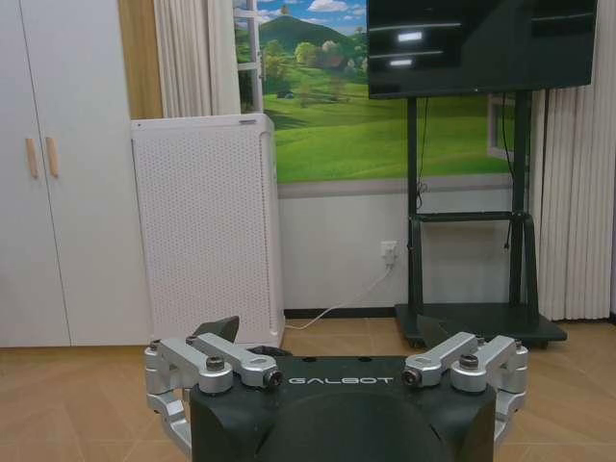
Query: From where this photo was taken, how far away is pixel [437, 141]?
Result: 1.97 m
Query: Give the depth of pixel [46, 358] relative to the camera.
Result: 1.78 m
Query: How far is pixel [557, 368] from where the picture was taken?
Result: 1.54 m
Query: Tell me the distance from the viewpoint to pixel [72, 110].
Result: 1.56 m
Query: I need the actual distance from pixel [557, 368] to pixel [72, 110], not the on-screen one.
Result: 2.26 m
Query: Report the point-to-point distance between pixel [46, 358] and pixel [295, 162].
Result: 1.55 m
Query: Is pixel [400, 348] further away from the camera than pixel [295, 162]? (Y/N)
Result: N
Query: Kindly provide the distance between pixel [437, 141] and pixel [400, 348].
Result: 1.07 m
